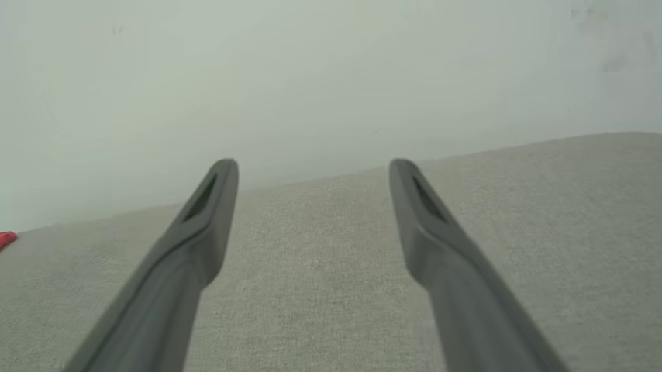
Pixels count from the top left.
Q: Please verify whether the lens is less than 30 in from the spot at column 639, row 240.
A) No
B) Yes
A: B)
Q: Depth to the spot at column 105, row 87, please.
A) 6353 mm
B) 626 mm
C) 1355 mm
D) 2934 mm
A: B)
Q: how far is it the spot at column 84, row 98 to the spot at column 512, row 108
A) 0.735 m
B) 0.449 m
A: A)
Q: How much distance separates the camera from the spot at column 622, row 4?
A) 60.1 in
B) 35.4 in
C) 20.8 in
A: C)
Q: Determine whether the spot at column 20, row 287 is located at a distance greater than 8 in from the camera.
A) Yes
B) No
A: A)
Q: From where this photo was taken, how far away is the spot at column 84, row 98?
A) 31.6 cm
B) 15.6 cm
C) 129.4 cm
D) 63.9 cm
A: D)
